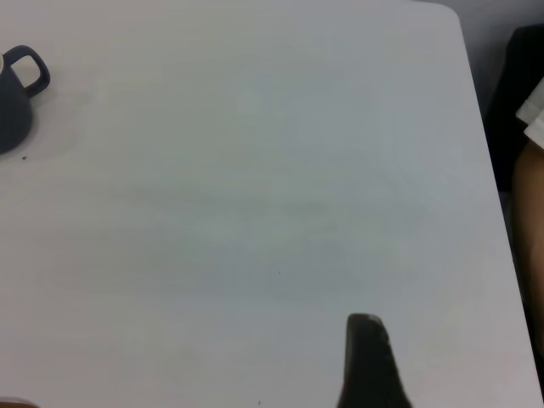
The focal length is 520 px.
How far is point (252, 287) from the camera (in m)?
0.49
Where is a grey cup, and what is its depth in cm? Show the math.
Position in the image: (13, 102)
Edge pixels: (25, 45), (25, 138)
Apparent size = 138 - 45 = 93 px
Real size ~ 9.6 cm
Depth = focal length * real size / apparent size = 520 * 9.6 / 93 = 53.7 cm
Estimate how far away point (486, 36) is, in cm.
86.5
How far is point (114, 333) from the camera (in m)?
0.46
